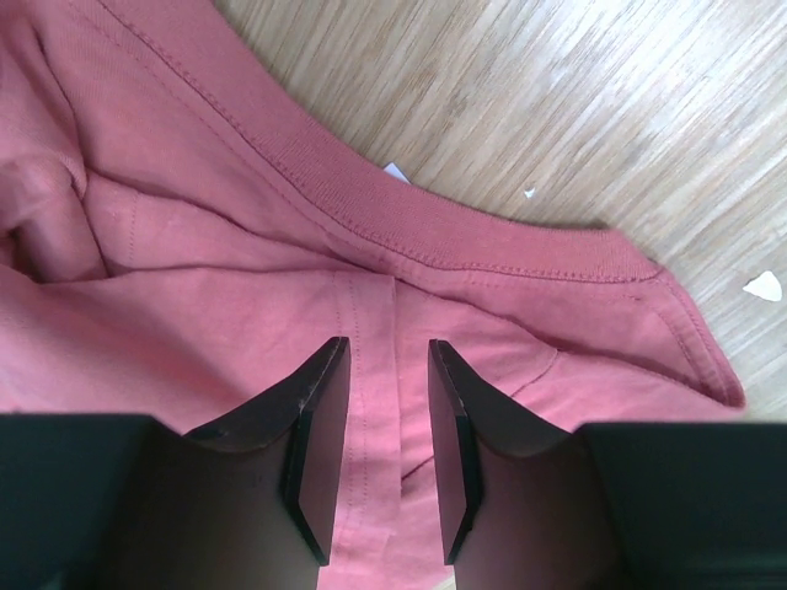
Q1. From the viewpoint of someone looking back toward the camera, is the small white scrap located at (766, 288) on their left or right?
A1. left

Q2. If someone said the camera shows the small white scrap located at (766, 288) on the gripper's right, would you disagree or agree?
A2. agree

